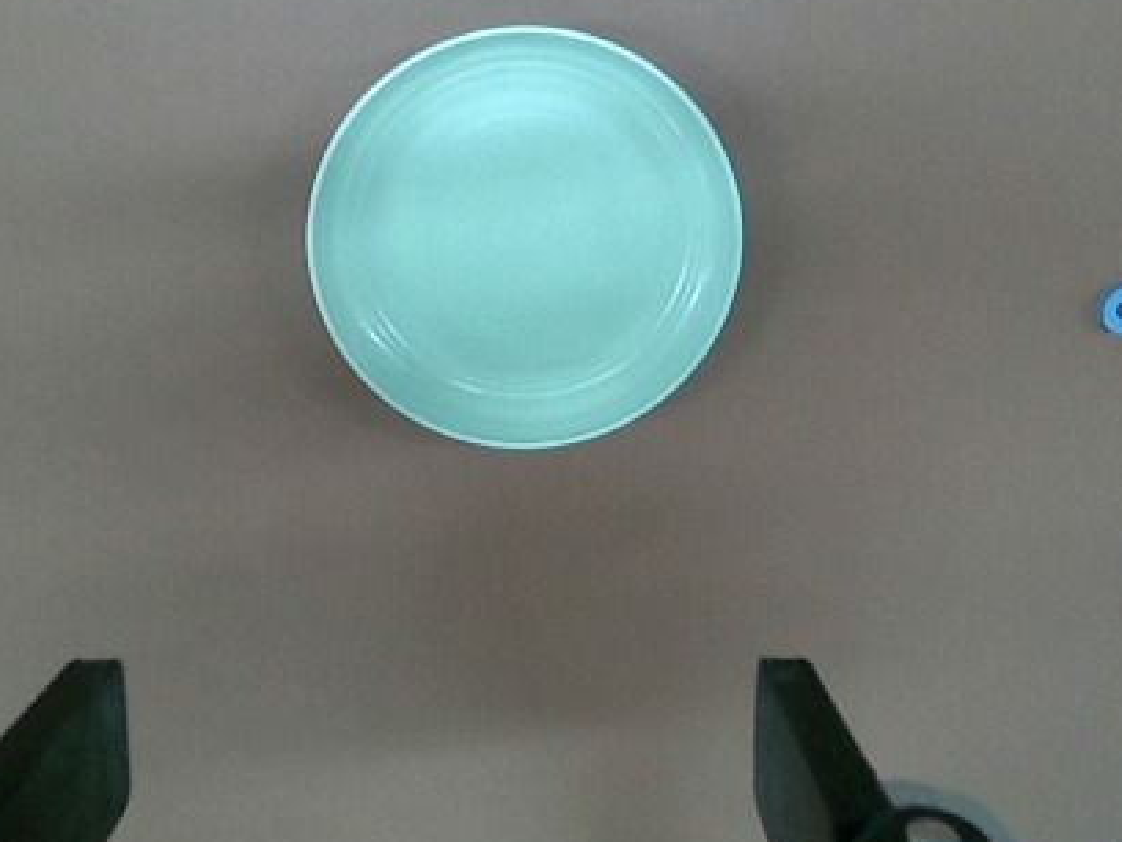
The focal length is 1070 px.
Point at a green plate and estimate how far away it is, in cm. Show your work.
Pixel: (523, 210)
Edge pixels: (309, 238), (741, 238)
Apparent span = 741 - 309 = 432 px
Physical span ≈ 19.7 cm
Depth = focal length · physical span / apparent span = 1070 · 19.7 / 432 = 48.8 cm
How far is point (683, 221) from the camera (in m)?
0.501
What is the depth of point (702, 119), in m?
0.472
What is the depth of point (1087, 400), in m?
0.539
